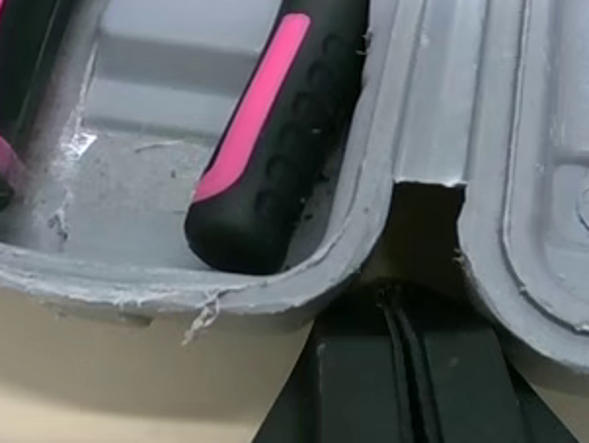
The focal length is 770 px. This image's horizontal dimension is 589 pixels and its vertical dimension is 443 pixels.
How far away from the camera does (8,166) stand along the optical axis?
0.10 meters

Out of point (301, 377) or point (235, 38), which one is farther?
point (235, 38)

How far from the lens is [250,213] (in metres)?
0.09

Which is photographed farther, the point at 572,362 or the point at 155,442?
the point at 155,442

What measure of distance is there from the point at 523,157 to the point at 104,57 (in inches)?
2.34

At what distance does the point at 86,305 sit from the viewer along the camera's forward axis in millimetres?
82

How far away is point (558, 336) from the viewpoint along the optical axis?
0.07m

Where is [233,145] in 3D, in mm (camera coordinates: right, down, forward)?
(-7, -9, 92)

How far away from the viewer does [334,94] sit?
9.3 cm

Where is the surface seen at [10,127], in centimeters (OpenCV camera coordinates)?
(-3.6, -1.2, 9.8)

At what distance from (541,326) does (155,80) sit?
0.205ft

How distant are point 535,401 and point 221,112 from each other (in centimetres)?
5.7

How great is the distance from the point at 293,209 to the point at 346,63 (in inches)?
0.80

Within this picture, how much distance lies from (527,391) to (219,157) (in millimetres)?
45

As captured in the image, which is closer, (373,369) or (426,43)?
(373,369)

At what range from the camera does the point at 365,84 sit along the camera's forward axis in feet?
0.29

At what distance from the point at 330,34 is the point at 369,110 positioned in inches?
0.55

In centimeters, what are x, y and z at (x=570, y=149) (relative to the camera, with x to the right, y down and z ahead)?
(3.5, -0.9, 9.5)

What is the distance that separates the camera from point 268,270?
0.09 m

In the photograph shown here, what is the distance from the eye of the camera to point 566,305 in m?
0.07

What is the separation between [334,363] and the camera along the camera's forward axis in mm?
69
